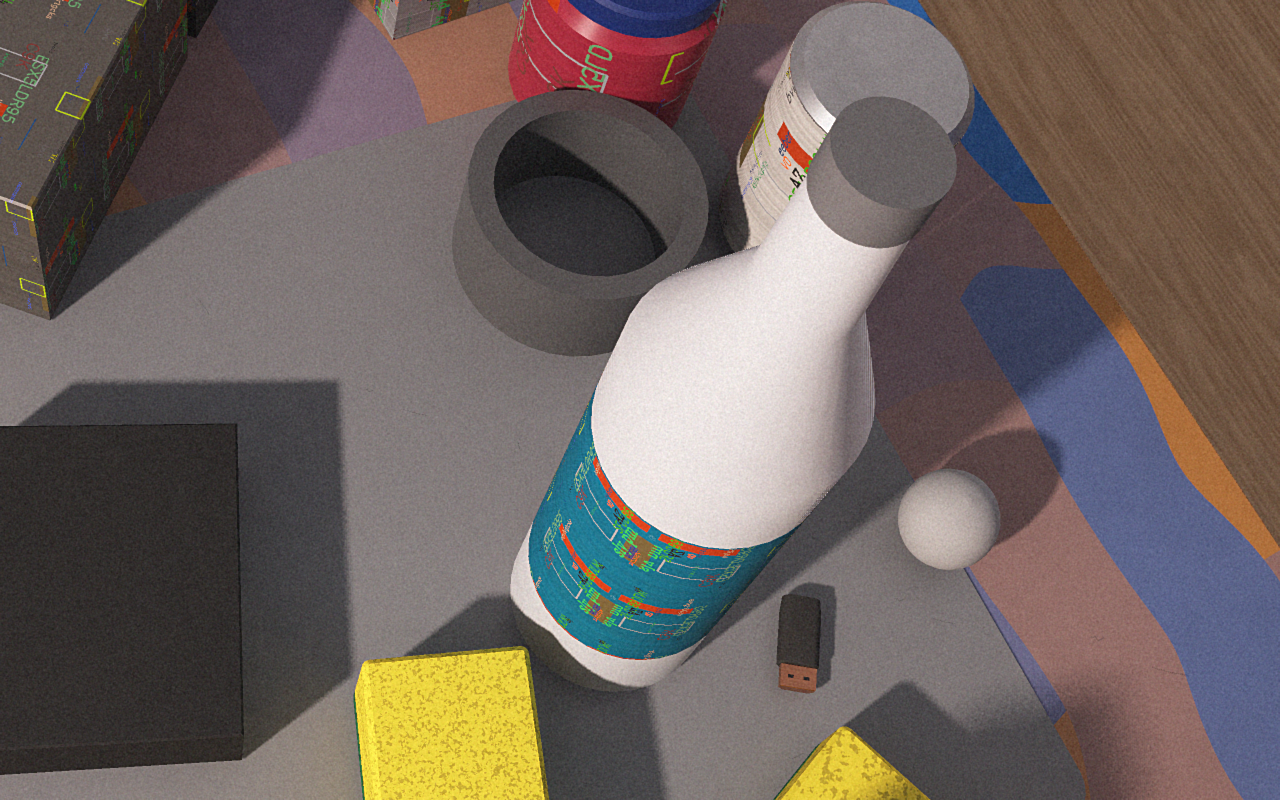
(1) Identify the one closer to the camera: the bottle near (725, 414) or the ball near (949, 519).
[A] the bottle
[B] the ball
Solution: A
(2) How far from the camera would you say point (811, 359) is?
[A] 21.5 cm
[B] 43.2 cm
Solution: B
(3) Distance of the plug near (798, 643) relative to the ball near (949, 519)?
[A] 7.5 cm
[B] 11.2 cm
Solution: A
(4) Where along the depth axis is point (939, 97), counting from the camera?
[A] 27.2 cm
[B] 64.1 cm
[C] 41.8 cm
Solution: B
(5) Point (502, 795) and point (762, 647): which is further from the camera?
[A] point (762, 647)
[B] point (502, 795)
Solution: A
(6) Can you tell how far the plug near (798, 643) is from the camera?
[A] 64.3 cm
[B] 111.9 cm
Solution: A
